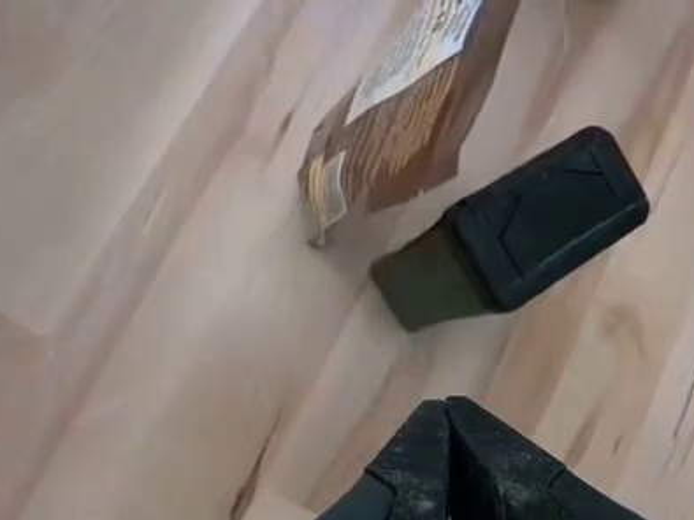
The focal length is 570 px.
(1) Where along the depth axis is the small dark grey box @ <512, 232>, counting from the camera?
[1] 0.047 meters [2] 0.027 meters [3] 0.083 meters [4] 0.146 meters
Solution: 4
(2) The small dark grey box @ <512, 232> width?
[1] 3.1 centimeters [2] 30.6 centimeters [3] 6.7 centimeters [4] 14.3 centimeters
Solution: 1
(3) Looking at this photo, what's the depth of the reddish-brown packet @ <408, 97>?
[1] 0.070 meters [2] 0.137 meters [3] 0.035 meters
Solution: 2
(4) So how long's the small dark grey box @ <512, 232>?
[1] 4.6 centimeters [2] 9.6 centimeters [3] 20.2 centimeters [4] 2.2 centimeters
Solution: 2
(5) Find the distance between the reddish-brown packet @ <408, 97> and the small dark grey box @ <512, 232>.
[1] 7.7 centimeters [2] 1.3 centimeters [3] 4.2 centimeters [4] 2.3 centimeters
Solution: 3
